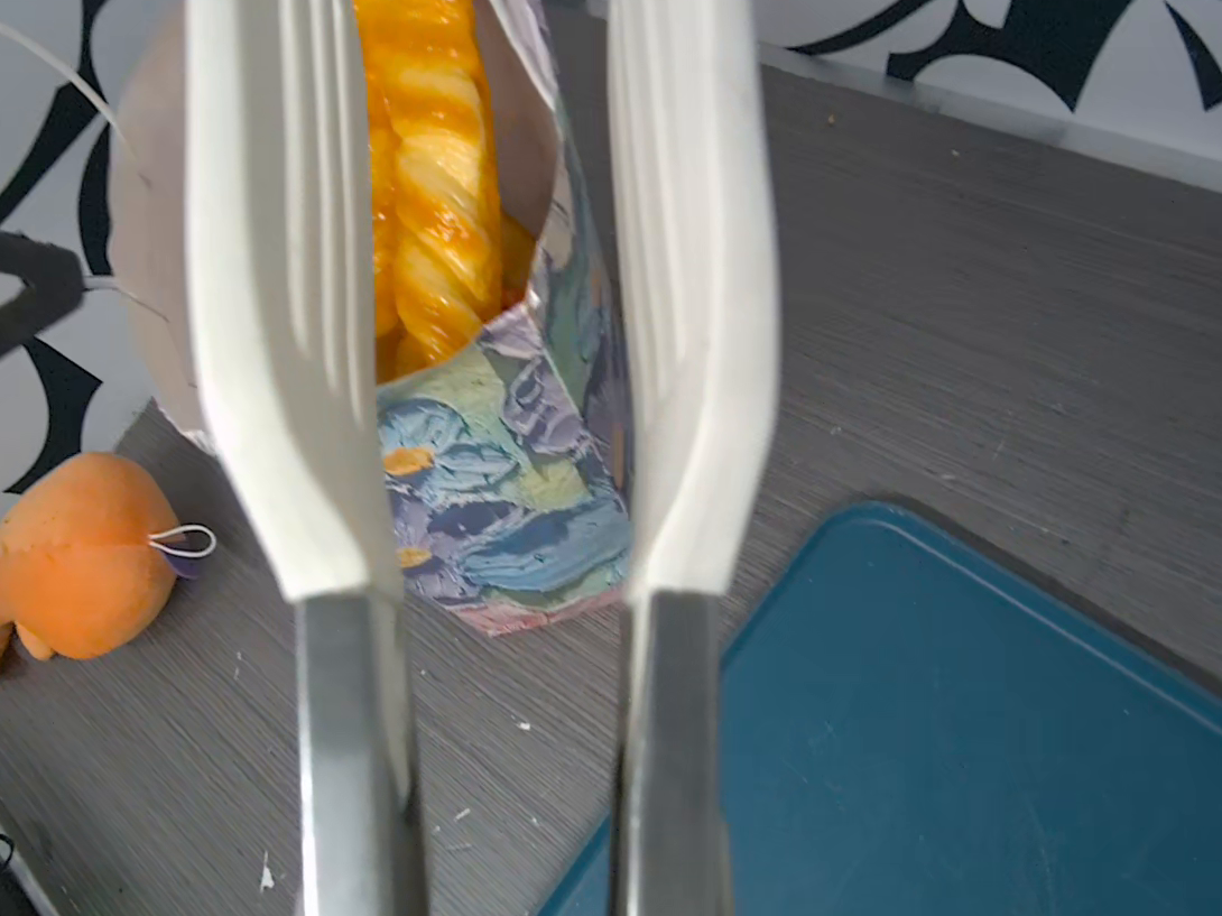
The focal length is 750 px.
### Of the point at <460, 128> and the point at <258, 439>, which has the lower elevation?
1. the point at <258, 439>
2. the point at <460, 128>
2.

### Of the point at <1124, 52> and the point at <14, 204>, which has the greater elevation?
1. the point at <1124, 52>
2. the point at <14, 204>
2.

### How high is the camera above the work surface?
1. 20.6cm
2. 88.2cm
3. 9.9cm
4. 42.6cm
4.

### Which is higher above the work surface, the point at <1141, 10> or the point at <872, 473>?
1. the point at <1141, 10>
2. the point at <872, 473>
1.

